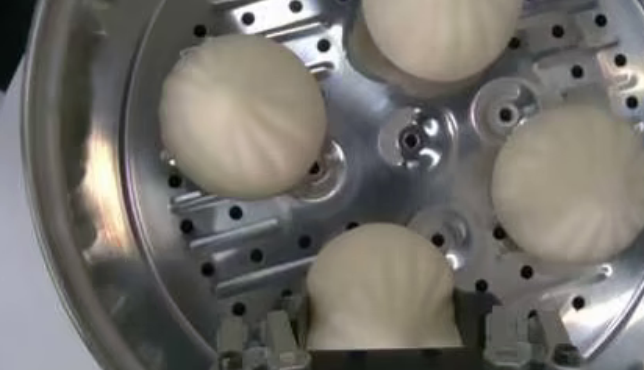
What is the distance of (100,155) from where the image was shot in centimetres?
24.1

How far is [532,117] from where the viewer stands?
0.232m

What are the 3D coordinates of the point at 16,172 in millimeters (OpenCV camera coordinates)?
(-233, -9, 417)

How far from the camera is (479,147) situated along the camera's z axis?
24.9cm

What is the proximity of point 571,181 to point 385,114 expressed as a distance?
9.3 centimetres

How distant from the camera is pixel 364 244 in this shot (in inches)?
9.36

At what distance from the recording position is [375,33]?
0.791 feet

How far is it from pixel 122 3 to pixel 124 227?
9.9cm

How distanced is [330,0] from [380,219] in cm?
11.3

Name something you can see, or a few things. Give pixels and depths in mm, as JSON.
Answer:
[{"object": "perforated tray", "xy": [407, 139], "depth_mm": 254}]

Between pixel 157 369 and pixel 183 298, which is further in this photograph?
pixel 183 298

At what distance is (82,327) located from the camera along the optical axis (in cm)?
18.1

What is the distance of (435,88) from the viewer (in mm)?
251

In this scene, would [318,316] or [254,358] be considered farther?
[318,316]

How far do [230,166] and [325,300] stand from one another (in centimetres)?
7.4

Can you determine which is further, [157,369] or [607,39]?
[607,39]

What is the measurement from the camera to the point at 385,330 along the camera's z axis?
8.89 inches

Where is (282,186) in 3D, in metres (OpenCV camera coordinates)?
(-0.017, 0.001, 0.235)
